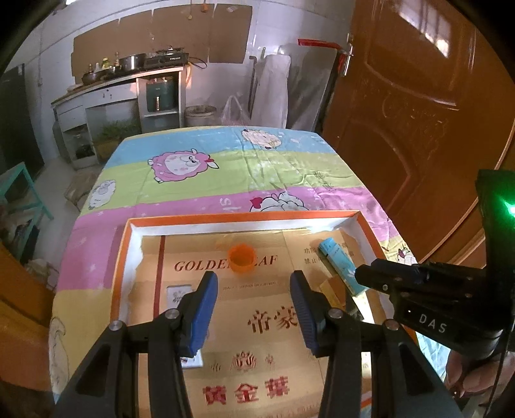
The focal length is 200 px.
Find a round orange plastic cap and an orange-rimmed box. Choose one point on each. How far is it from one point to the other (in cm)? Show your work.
Round orange plastic cap: at (242, 254), depth ≈ 20.9 cm
Orange-rimmed box: at (163, 253), depth ≈ 20.6 cm
Gap across the image ≈ 9.0 cm
Depth gap = 20.9 − 20.6 = 0.3 cm
Total distance = √(gap across the image² + depth gap²) = √(9.0² + 0.3²) = 9.0 cm
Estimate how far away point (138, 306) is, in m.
0.16
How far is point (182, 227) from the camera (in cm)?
21.5
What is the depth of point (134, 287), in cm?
17.3
